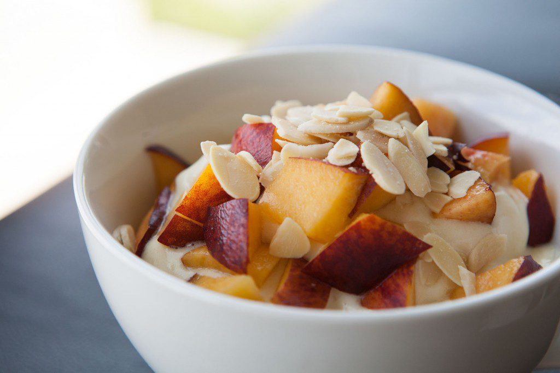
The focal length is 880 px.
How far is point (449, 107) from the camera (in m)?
0.301
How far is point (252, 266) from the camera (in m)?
0.218
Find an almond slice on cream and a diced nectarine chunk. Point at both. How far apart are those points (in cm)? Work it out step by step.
Almond slice on cream: pixel (409, 168), depth ≈ 23.3 cm
Diced nectarine chunk: pixel (313, 196), depth ≈ 22.1 cm
Difference in the image plane ≈ 2.7 cm
Depth difference = 23.3 - 22.1 = 1.2 cm
Distance = √(difference in the image plane² + depth difference²) = √(2.7² + 1.2²) = 3.0 cm
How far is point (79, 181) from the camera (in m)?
0.236
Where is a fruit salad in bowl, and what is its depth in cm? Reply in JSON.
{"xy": [348, 209], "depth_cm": 22.2}
